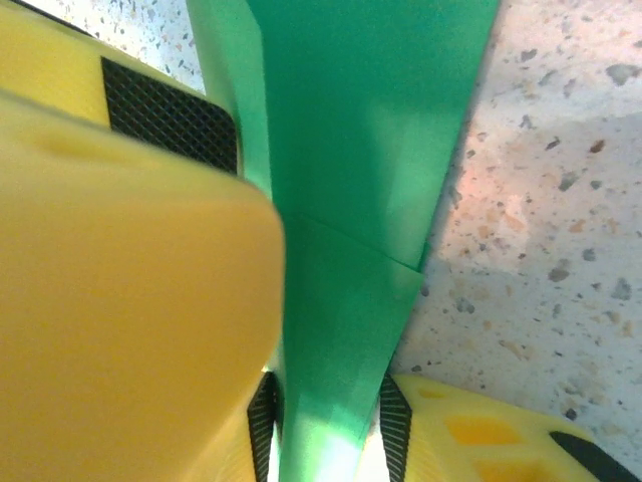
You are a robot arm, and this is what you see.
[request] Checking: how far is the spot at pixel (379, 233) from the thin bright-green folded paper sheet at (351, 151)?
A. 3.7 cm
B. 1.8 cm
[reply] B
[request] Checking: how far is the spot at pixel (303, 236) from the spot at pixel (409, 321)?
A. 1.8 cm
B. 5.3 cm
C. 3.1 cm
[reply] C
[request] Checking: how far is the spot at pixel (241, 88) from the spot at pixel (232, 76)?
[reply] 0.4 cm.
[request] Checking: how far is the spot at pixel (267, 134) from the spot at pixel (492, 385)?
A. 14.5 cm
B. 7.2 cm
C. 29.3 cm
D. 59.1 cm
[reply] B
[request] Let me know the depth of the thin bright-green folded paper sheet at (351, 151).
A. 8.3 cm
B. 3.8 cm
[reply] A
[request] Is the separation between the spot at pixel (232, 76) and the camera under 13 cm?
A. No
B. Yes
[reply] B
